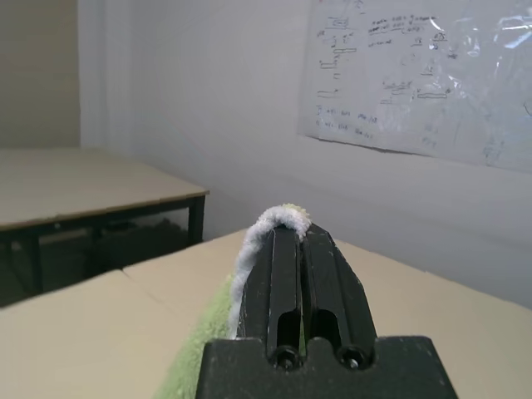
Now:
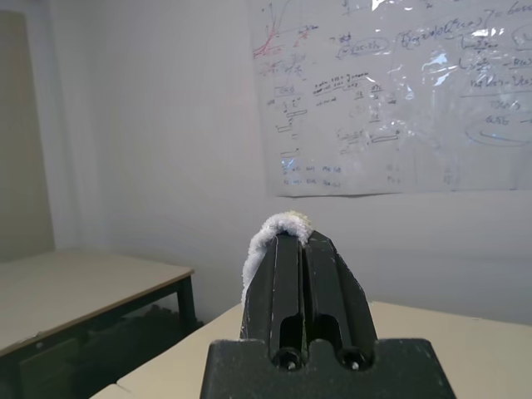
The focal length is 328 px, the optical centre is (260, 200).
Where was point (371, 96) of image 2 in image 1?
[431, 45]
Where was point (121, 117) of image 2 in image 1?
[161, 23]
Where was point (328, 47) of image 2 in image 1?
out of view
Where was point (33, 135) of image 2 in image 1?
[71, 25]
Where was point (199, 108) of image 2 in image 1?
[244, 27]
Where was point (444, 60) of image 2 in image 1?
[527, 16]
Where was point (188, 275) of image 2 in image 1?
[202, 195]
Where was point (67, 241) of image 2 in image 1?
[92, 141]
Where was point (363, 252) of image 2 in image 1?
[378, 208]
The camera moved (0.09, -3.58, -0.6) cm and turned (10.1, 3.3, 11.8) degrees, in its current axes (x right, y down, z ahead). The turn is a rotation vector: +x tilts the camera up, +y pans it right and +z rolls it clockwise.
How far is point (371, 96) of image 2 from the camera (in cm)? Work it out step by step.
Match in image 1: (431, 45)
Lens distortion: small
Without the rotation = (431, 45) rotated by (-10.1, -3.3, -11.8) degrees = (371, 87)
Parallax in y = 87 - 96 = -9 px, too small to triangulate
Depth by eye ≈ 117.8 cm
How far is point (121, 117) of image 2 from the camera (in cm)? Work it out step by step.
Match in image 1: (161, 23)
Lens distortion: small
Without the rotation = (161, 23) rotated by (-10.1, -3.3, -11.8) degrees = (121, 113)
Parallax in y = 113 - 117 = -4 px, too small to triangulate
Depth by eye ≈ 194.3 cm
